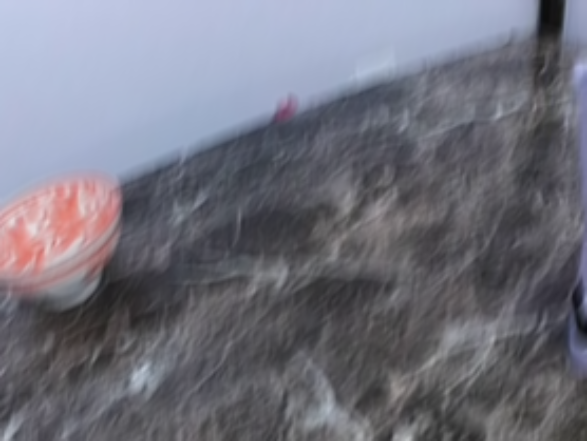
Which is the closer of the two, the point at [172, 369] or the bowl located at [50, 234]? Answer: the point at [172, 369]
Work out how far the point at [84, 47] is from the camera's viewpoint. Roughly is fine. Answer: 0.51m
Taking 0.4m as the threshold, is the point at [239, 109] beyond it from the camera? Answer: yes
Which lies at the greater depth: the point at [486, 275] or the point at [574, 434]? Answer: the point at [486, 275]
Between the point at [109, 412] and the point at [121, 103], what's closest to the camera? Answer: the point at [109, 412]
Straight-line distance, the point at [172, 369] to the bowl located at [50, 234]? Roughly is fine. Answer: 0.17m
